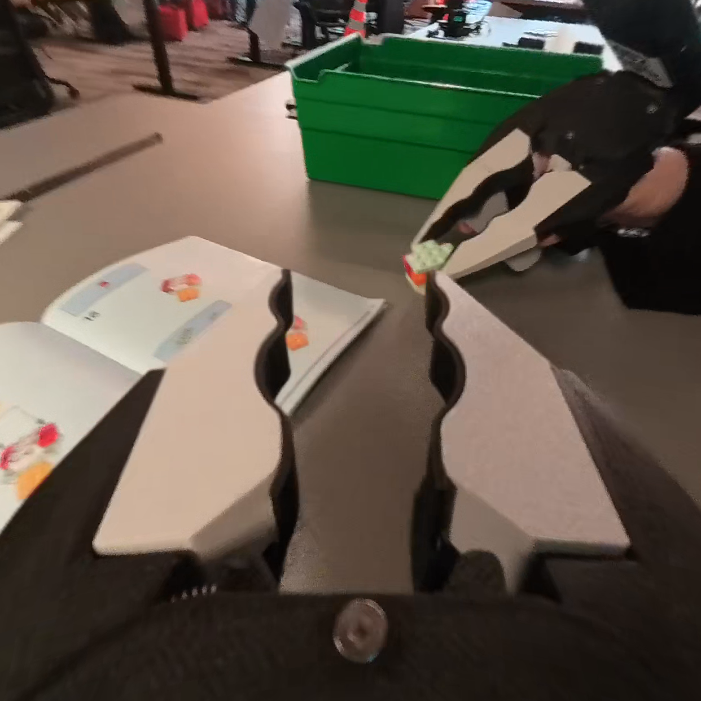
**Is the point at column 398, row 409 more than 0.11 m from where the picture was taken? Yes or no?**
yes

